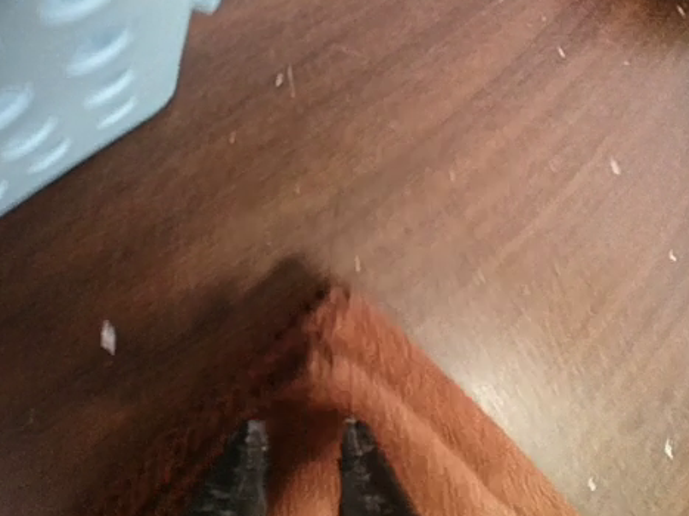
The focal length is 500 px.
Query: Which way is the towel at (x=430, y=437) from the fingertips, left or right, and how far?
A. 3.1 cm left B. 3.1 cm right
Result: B
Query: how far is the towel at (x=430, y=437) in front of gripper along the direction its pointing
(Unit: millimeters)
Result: 8 mm
